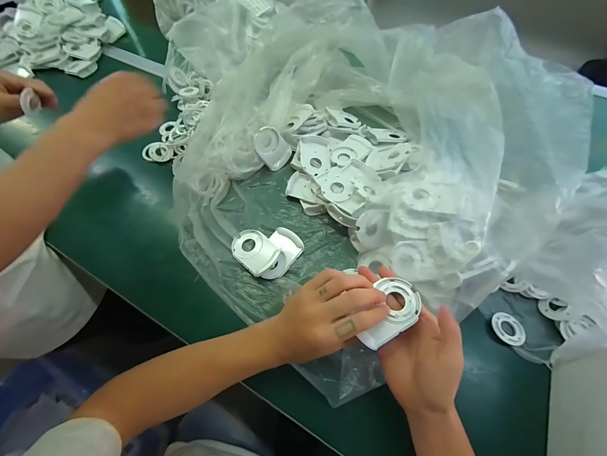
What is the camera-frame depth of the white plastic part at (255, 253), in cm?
41.8
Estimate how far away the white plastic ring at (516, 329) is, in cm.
36.5
